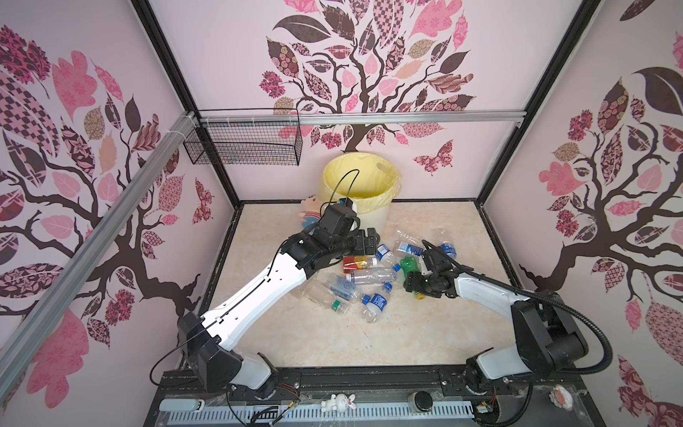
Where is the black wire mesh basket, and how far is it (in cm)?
(265, 139), 123.4 cm
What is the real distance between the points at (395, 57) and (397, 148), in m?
0.342
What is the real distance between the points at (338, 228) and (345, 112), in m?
0.588
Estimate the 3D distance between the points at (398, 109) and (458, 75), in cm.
21.6
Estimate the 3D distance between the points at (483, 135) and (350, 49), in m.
0.627
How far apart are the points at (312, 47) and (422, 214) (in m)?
0.783
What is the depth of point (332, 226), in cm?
52.6
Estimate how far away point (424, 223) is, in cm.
116.4
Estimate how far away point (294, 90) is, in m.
0.882
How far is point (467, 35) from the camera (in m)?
0.770
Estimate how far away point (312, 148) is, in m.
1.063
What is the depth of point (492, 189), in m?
1.201
